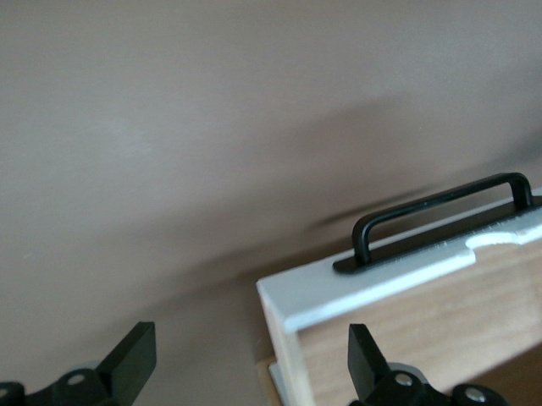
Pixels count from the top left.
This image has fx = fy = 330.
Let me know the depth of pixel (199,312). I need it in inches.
I'd estimate 14.1 inches.
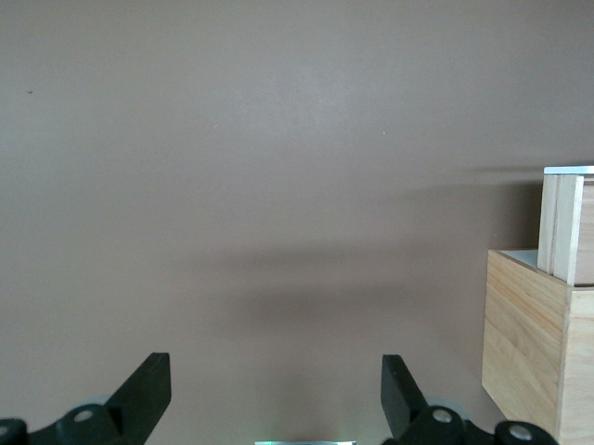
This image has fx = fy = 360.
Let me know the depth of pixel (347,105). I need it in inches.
I'd estimate 22.1 inches.
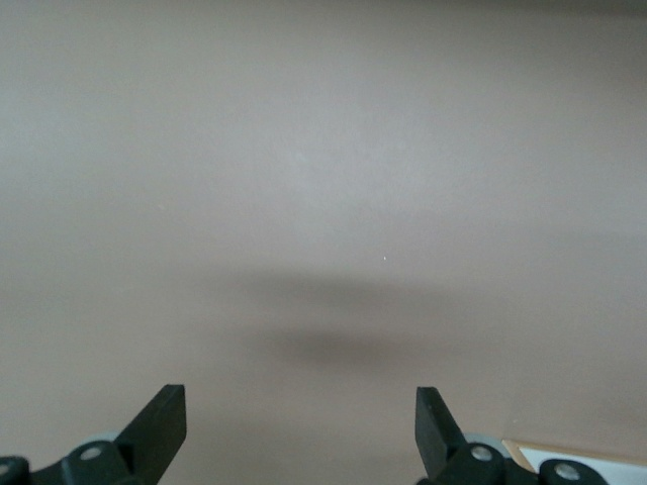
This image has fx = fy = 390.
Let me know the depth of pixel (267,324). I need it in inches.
I'd estimate 18.2 inches.
